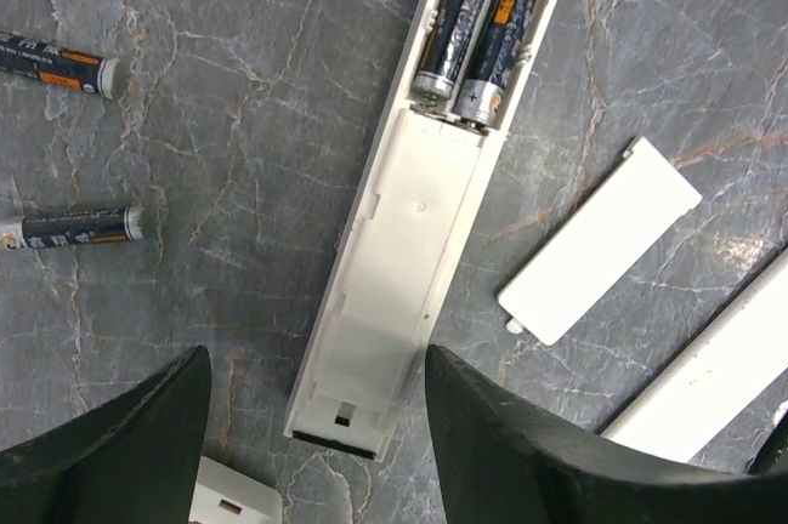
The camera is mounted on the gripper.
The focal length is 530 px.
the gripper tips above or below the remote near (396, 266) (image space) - below
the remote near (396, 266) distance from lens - 13.3 cm
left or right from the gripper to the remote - right
